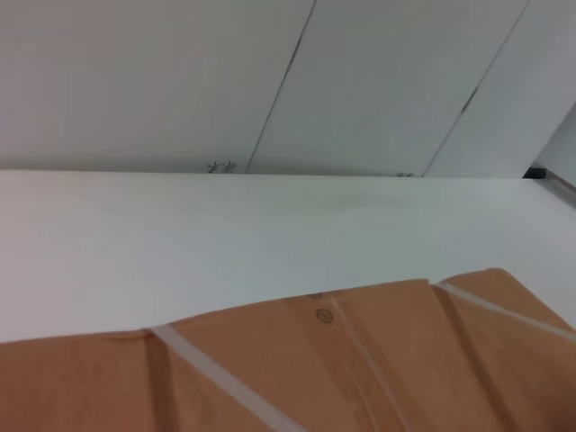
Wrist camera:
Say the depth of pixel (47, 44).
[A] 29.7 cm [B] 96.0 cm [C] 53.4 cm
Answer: [C] 53.4 cm
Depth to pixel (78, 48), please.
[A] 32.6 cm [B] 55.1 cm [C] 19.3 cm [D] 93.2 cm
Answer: [B] 55.1 cm
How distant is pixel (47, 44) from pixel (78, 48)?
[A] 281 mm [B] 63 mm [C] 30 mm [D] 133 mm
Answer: [C] 30 mm
